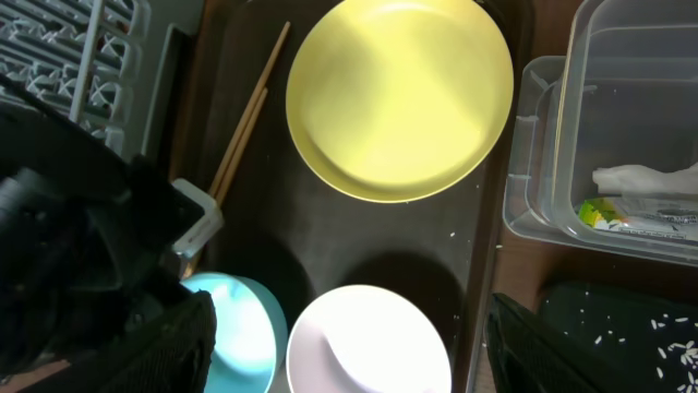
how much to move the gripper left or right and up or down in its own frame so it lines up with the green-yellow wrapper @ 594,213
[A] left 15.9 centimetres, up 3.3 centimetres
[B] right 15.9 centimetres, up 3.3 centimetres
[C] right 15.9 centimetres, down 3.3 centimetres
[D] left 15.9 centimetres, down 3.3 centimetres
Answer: [C]
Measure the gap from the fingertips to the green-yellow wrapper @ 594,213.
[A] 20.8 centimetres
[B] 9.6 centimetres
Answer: [A]
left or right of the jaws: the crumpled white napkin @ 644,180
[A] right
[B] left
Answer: [A]
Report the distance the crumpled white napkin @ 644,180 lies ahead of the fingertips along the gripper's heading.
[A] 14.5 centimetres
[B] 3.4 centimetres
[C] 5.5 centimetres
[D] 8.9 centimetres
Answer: [A]
